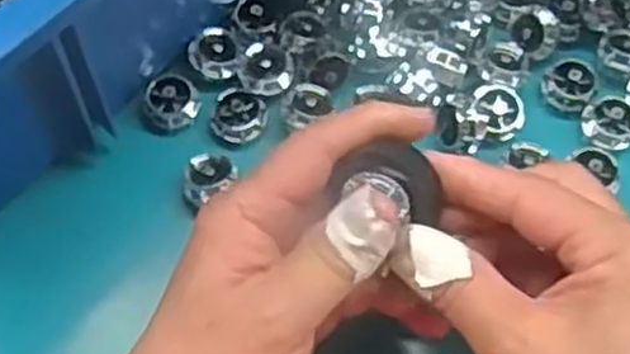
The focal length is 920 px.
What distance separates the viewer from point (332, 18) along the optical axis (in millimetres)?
429

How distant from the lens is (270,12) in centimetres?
43.0

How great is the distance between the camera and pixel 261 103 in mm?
413

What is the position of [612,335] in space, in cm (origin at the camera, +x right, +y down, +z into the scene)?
(8.8, 4.7, 27.1)

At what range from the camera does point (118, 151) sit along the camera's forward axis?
41.2cm

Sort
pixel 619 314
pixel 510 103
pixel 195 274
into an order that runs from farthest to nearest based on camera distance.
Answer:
pixel 510 103
pixel 195 274
pixel 619 314

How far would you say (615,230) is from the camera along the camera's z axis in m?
0.286

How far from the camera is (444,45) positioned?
0.424 meters

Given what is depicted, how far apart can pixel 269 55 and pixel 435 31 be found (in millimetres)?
78

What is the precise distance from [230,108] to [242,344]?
14.8 cm

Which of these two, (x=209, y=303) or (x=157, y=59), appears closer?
(x=209, y=303)

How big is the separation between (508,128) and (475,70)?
33 mm

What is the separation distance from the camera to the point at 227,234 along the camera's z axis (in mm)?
305

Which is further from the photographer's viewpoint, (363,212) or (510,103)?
(510,103)

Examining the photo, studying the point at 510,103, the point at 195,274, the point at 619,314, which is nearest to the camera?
the point at 619,314

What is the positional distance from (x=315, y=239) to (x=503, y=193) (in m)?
0.064

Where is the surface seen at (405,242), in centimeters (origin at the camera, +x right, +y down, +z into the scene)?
(3.0, 2.2, 30.5)

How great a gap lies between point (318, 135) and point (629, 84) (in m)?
0.177

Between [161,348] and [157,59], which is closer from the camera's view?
[161,348]

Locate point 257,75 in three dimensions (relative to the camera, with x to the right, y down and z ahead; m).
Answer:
(-0.026, -0.046, 0.421)

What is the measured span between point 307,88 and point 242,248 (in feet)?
0.411

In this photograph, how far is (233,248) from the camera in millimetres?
303

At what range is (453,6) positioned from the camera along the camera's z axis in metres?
0.431
